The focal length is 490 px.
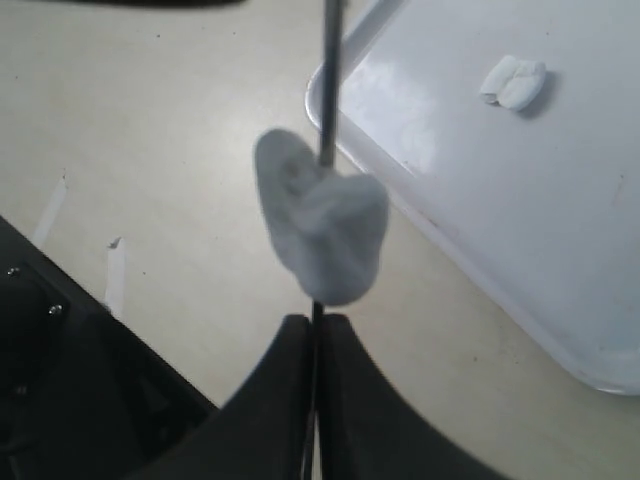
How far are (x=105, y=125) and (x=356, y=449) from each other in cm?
44.6

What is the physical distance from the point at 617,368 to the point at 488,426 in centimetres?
6.6

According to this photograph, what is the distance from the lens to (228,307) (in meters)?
0.340

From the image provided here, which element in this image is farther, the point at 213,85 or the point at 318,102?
the point at 213,85

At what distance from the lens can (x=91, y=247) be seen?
0.422m

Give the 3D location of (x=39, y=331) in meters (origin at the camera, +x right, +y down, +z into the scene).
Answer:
(-0.217, 0.088, 0.387)

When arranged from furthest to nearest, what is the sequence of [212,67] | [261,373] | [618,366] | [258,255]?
[212,67] → [258,255] → [618,366] → [261,373]

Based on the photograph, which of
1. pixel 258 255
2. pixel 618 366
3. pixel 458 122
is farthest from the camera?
pixel 258 255

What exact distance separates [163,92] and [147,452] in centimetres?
28.6

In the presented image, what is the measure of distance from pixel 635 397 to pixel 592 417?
0.067ft

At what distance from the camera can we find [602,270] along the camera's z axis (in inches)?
9.31

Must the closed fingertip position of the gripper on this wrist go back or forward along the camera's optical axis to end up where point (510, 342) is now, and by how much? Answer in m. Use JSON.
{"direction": "forward", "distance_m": 0.130}

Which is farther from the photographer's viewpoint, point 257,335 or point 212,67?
point 212,67

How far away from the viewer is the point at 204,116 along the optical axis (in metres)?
0.390

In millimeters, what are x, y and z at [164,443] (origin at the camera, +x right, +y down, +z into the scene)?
(-113, 165, 365)

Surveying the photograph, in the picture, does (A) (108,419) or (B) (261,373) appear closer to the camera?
(B) (261,373)

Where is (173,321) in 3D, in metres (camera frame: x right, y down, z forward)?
(-0.106, 0.075, 0.362)

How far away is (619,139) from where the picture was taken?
0.800 ft

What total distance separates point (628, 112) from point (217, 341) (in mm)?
277

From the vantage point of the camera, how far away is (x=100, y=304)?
1.316 feet

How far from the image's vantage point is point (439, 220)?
0.918 feet

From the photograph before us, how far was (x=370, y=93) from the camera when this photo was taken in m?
0.320

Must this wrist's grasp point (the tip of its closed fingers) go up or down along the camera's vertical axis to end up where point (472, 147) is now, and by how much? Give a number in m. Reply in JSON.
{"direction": "up", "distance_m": 0.072}

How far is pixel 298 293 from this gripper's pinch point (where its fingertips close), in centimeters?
19.7

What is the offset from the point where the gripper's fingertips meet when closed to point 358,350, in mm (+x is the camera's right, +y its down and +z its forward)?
(8, -6, -23)

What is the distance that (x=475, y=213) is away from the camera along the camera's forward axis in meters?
0.271

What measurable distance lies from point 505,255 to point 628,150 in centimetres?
7.6
